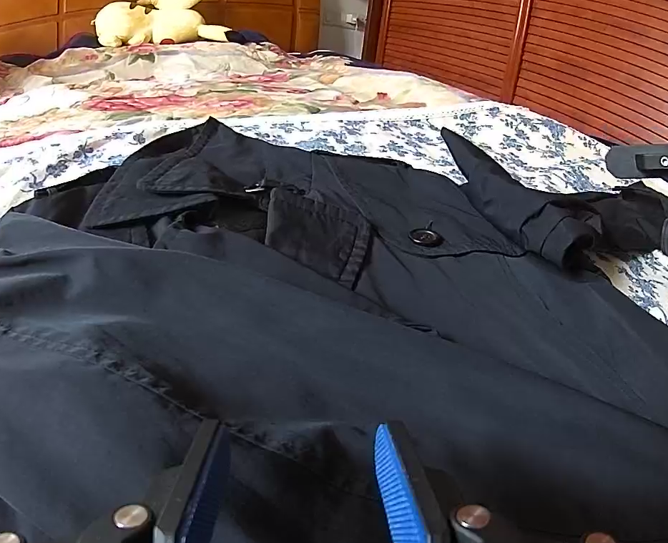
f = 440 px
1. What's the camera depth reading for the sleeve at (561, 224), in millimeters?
293mm
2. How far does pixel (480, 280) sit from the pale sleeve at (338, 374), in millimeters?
Not in view
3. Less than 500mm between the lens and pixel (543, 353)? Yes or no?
Yes
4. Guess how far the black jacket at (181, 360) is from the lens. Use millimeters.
173mm
